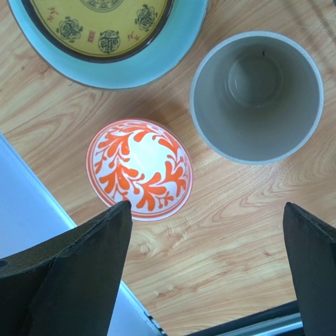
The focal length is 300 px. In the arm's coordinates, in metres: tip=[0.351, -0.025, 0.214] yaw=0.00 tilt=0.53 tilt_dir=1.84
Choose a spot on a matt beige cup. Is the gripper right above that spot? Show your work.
Matt beige cup: at (256, 98)
Where the gripper would land: (224, 161)
Error right in the picture ≈ 0.020 m
Error up in the picture ≈ 0.028 m
Picture right, in the arm's axes = (cos(yaw), sin(yaw)) = (cos(0.00), sin(0.00)) = (1.000, 0.000)
Picture up, in the arm's axes = (-sin(yaw), cos(yaw)) = (0.000, 1.000)
Move = error right × picture right + error up × picture up = 0.020 × (1.000, 0.000) + 0.028 × (0.000, 1.000) = (0.020, 0.028) m
Goal = tip + move = (0.351, -0.025) + (0.020, 0.028) = (0.371, 0.003) m
Length of the move = √(0.020² + 0.028²) = 0.034 m
Lined up (within 0.02 m)? 0.034 ≥ 0.02, so no
